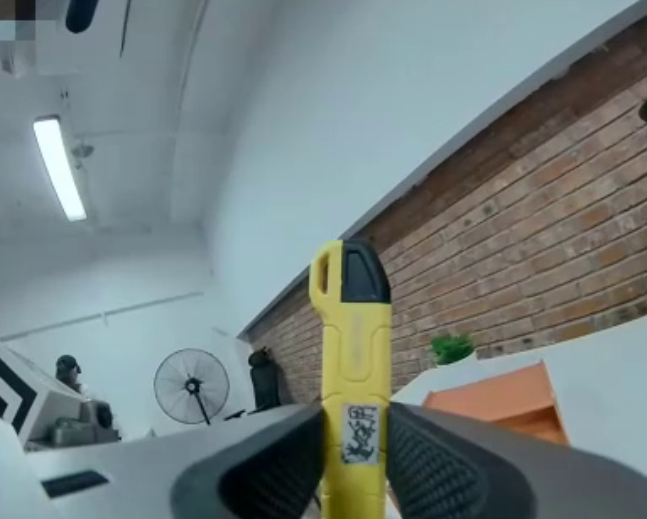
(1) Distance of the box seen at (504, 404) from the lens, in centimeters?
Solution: 30.6 cm.
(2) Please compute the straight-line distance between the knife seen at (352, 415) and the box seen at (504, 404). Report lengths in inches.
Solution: 15.0 in.
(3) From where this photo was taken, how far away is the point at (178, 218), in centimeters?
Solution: 342.7 cm.
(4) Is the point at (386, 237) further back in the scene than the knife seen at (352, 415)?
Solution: Yes.
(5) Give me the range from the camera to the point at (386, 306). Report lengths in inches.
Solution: 4.0 in.
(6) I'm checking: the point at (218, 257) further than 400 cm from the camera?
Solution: No.
